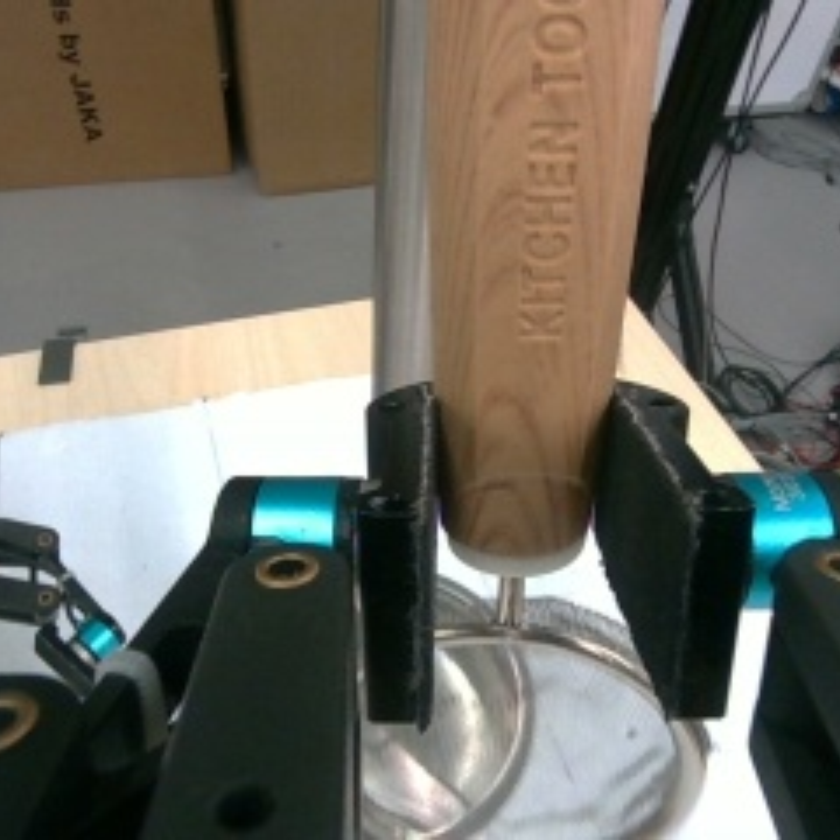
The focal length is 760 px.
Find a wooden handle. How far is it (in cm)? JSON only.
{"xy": [540, 64], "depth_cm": 8.1}
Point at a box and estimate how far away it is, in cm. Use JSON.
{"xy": [68, 92], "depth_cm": 159.4}
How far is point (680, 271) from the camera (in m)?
1.544
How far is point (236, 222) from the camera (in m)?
1.736
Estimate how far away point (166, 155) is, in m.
1.759
